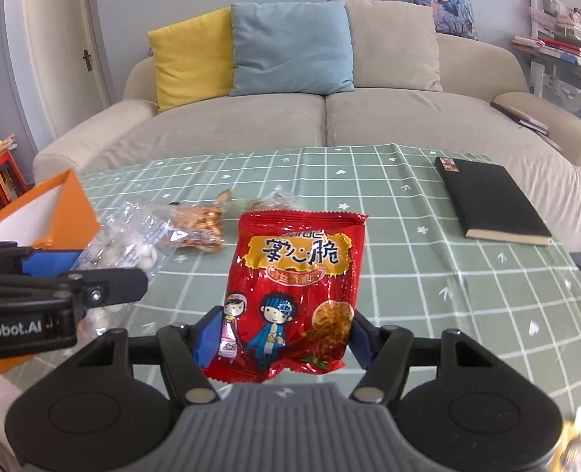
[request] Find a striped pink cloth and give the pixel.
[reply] I don't see any striped pink cloth in this image.
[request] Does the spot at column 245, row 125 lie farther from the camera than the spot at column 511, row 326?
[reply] Yes.
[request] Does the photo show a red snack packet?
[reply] Yes.
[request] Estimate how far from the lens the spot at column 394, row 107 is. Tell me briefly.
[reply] Looks like 0.673 m.
